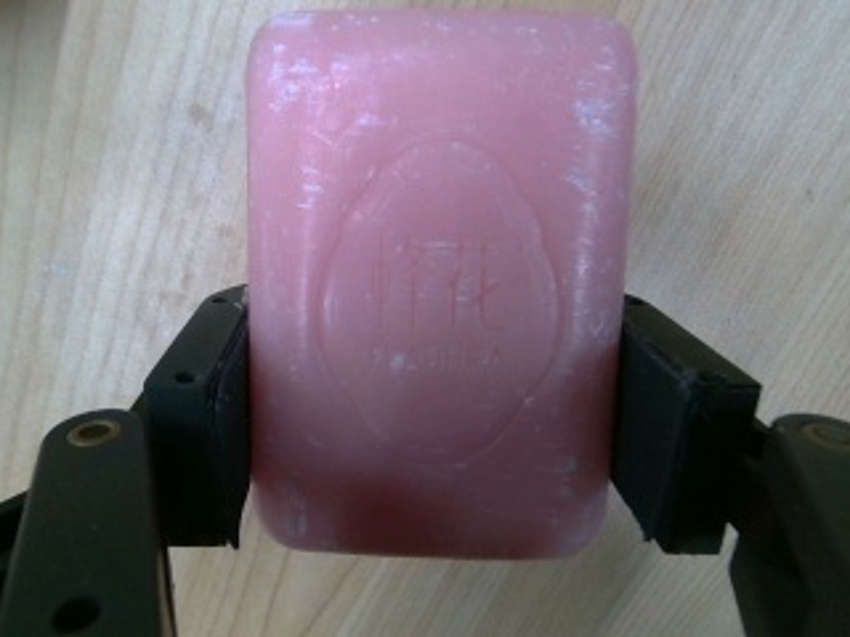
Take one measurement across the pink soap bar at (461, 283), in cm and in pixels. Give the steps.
Real size ≈ 4.8 cm
Edge pixels: (251, 283), (622, 283)
Apparent size = 622 - 251 = 371 px
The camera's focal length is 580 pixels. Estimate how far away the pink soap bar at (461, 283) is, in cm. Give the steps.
Distance = focal length * real size / apparent size = 580 * 4.8 / 371 = 7.5 cm
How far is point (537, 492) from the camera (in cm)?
7.8
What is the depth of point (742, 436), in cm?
6.7
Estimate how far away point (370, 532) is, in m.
0.081
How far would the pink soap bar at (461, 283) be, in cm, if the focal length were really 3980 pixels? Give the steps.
Distance = focal length * real size / apparent size = 3980 * 4.8 / 371 = 51.5 cm
